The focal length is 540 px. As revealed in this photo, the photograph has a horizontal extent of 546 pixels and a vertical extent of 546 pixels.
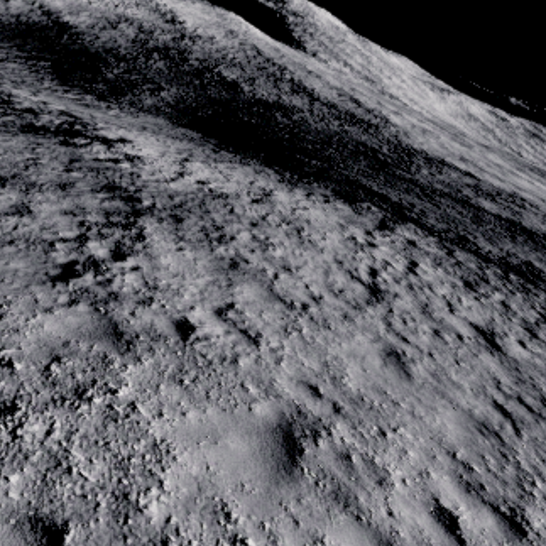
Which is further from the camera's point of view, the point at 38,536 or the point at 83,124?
the point at 83,124

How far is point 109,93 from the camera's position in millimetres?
49565

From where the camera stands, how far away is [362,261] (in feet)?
54.7

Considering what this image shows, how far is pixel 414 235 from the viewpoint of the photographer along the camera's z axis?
25.1 meters

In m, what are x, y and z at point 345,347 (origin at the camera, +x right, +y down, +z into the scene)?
(1.32, 1.23, 9.79)

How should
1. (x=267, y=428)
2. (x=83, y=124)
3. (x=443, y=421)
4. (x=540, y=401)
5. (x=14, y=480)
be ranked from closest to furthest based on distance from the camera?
(x=14, y=480) < (x=267, y=428) < (x=443, y=421) < (x=540, y=401) < (x=83, y=124)

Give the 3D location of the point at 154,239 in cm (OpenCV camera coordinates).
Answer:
(-236, -77, 1130)

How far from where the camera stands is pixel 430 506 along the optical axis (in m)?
6.48

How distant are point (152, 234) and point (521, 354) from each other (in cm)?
941

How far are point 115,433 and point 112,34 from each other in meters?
80.7

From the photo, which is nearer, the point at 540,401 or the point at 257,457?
the point at 257,457

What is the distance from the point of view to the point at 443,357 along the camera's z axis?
444 inches

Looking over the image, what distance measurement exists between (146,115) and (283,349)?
4021 centimetres

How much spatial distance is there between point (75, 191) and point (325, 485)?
9.00m

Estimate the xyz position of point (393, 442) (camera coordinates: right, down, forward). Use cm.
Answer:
(161, 214, 744)

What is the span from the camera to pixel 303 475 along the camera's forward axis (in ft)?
20.0

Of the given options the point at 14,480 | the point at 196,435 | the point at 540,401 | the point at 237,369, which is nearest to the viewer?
the point at 14,480

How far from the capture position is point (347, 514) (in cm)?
582

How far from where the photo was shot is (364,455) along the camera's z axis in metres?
6.89

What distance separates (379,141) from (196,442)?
68.6m

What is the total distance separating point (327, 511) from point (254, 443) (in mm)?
1021

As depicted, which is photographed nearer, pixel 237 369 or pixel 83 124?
pixel 237 369

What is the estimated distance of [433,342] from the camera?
470 inches
